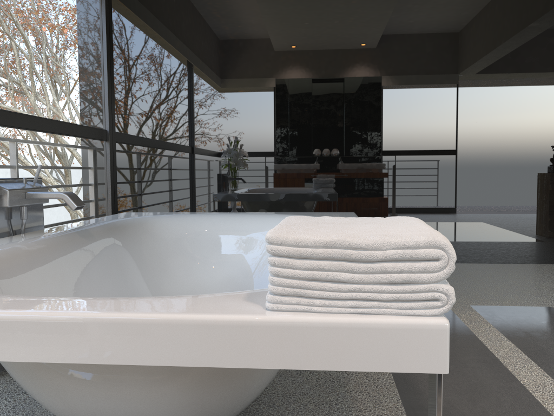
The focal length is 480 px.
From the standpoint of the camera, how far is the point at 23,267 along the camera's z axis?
1.52 m

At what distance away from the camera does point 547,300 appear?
2.69m

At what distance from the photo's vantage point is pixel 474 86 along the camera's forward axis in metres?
3.69

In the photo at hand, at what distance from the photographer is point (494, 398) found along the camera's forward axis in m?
1.54

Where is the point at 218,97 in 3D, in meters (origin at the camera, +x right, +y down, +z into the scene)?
(-0.47, -0.85, 3.87)

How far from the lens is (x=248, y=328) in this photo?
755 millimetres

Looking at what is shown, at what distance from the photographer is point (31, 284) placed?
1.53 meters

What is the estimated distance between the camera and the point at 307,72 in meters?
3.79

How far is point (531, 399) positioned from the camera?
1.53m

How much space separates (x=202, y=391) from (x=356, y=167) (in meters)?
2.94

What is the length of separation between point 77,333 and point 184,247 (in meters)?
1.73

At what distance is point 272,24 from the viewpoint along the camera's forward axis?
12.4ft

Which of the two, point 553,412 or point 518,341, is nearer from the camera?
point 553,412

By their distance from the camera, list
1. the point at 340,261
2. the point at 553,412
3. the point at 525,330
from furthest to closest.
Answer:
the point at 525,330 > the point at 553,412 > the point at 340,261

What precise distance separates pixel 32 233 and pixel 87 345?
1219 mm

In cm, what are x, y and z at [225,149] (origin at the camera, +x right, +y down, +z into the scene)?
(-42, -44, 389)

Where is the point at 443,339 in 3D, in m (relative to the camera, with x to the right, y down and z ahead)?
(0.25, 0.21, 0.73)

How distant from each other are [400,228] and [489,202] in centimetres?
324

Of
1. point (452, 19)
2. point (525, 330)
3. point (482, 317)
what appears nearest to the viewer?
point (525, 330)

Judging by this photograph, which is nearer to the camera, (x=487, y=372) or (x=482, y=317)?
(x=487, y=372)

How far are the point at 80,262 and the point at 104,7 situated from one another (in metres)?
2.75

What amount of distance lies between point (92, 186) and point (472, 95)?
216 inches

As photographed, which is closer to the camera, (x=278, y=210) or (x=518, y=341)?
(x=518, y=341)
